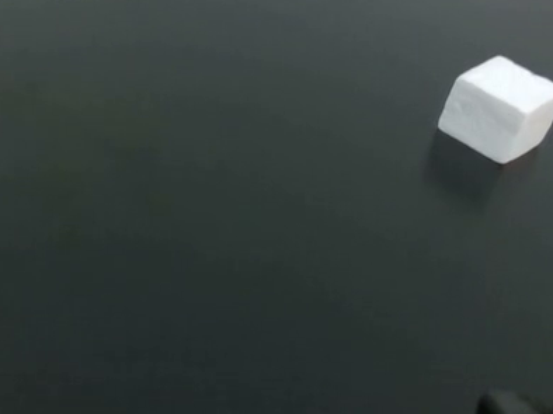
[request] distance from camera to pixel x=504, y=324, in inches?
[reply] Approx. 11.6 inches.
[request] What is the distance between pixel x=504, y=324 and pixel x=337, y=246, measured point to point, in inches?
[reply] Approx. 2.5 inches.
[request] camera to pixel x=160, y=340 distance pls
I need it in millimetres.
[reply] Approx. 257 millimetres.
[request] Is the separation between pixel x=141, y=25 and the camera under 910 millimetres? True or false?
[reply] True.
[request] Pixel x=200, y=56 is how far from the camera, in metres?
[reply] Approx. 0.408 metres.
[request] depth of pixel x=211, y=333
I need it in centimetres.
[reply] Approx. 26.3 centimetres.
